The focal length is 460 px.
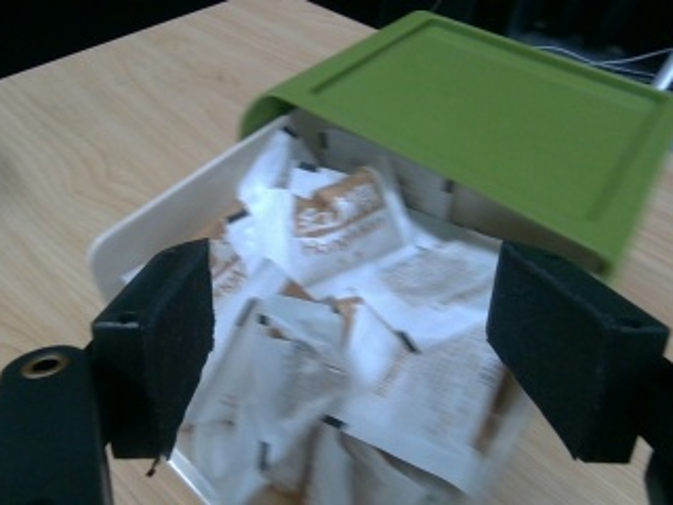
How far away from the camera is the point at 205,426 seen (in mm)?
155

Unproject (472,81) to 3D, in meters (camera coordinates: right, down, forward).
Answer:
(0.062, -0.079, 0.213)

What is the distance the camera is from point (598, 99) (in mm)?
209

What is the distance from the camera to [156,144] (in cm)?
36.3

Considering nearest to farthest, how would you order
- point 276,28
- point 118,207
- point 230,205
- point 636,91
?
point 230,205 → point 636,91 → point 118,207 → point 276,28

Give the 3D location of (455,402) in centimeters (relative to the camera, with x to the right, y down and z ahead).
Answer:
(3.6, 4.6, 14.2)

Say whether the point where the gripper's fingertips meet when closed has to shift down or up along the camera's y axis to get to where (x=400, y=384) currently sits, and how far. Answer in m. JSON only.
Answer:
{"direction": "down", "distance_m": 0.037}

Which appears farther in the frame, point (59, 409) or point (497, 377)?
point (497, 377)

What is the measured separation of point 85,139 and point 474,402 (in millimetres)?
357

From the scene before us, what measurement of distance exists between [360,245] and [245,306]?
0.186 feet

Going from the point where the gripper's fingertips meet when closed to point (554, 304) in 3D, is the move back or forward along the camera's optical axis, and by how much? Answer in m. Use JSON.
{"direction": "back", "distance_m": 0.031}

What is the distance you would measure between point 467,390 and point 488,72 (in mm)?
152

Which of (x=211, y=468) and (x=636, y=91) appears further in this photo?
(x=636, y=91)

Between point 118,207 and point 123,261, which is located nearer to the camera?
point 123,261

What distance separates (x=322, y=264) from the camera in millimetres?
183

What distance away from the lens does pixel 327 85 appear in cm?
19.7

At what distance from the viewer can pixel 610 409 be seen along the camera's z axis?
0.072m

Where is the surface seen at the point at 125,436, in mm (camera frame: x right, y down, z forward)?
(-33, 29, 68)

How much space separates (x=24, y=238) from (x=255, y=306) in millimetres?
229

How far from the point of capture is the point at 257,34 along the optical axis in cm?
50.5

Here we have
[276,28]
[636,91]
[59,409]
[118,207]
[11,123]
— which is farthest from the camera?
[276,28]

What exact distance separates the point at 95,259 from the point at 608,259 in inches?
6.36

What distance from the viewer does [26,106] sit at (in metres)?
0.384

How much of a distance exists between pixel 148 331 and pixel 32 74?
1.569 feet

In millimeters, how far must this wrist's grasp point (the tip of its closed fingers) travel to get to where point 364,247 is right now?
77

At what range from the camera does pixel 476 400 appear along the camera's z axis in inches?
5.55

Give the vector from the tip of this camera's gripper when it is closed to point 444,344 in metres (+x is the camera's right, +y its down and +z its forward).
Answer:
(0.035, 0.024, 0.044)
